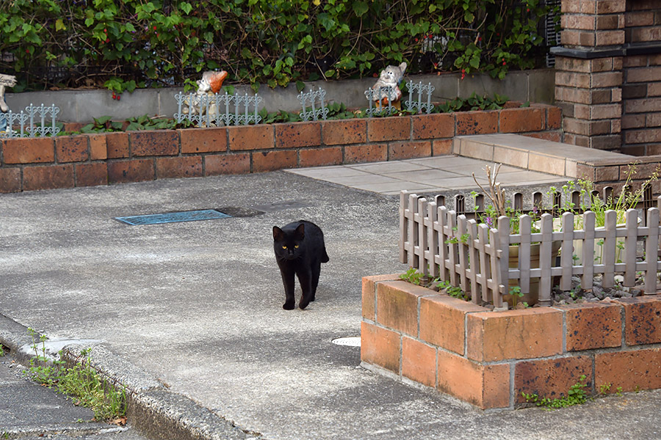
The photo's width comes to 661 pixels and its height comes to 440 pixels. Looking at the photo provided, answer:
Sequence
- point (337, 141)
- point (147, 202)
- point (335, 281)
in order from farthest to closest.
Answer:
point (337, 141), point (147, 202), point (335, 281)

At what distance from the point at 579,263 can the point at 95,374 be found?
2.24m

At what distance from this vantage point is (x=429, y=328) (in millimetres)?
4566

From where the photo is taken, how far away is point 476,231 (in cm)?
445

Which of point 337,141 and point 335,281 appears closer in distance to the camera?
point 335,281

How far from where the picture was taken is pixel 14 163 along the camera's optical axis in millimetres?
10336

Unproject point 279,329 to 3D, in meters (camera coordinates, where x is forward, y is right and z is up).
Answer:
(5.66, -0.27, -0.58)

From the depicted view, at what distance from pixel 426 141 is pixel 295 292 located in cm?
593

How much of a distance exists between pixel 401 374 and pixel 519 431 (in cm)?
79

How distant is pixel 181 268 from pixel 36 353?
6.37 feet

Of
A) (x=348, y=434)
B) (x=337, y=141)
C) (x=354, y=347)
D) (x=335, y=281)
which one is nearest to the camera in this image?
(x=348, y=434)

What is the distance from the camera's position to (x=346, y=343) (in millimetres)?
5367

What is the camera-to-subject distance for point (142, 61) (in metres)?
11.9

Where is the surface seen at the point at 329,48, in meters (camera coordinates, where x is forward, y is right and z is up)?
(12.66, -0.01, 2.04)

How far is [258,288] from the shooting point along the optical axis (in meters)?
6.64

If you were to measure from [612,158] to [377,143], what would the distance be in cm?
279

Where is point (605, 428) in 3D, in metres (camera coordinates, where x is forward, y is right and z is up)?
(4.11, 1.06, -0.81)

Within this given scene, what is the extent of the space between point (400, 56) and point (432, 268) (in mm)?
8275

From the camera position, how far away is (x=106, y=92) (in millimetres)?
11719

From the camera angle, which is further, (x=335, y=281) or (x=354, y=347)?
(x=335, y=281)

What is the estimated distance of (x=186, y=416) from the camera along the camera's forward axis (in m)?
4.24

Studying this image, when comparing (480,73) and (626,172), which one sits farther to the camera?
(480,73)

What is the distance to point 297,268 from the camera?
20.2 ft
